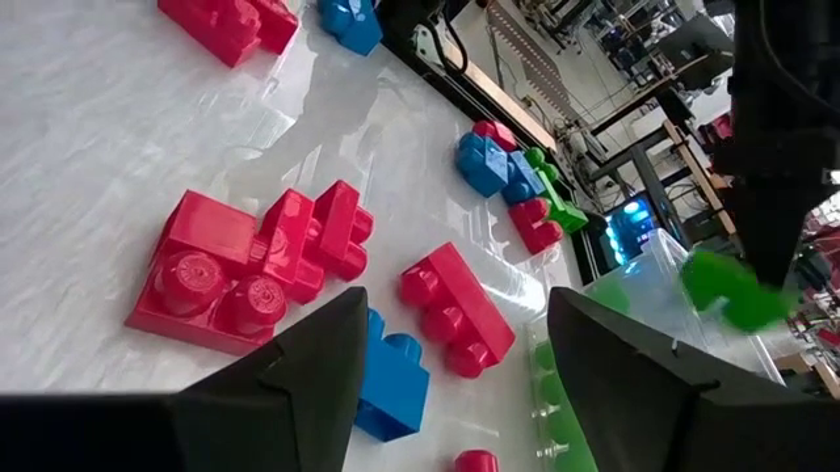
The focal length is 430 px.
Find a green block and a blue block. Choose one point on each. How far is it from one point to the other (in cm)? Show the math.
Green block: at (561, 210), depth ~ 56.3 cm
Blue block: at (395, 384), depth ~ 23.9 cm
Difference across the image ~ 23.4 cm
Depth difference = 56.3 - 23.9 = 32.4 cm
Straight-line distance = sqrt(difference across the image**2 + depth difference**2) = sqrt(23.4**2 + 32.4**2) = 40.0 cm
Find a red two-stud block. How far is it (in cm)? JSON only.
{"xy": [229, 270], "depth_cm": 21.4}
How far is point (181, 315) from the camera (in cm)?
19.2
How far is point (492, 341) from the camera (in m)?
0.320
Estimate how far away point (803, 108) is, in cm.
26.2
